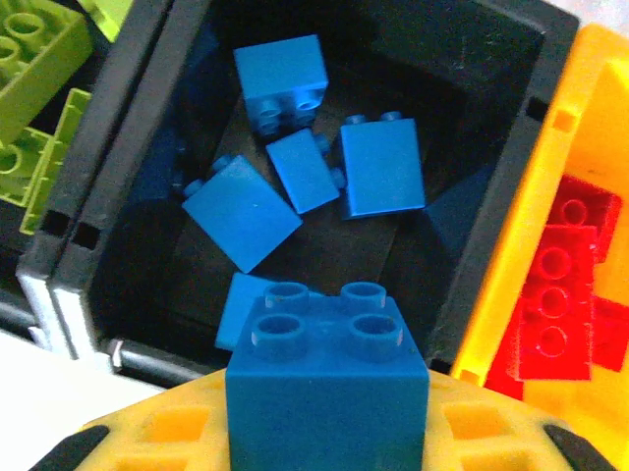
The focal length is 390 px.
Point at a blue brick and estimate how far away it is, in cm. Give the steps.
Pixel: (327, 377)
Opposite edges: (226, 376), (428, 376)
Size in the image = 428 - 226 = 202 px
Actual size: about 2.9 cm
Depth = focal length * actual size / size in the image = 390 * 2.9 / 202 = 5.6 cm
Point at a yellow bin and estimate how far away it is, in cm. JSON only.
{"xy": [580, 147], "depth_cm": 18.0}
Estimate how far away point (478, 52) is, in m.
0.145
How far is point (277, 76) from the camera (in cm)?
14.3
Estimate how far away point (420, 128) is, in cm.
19.8
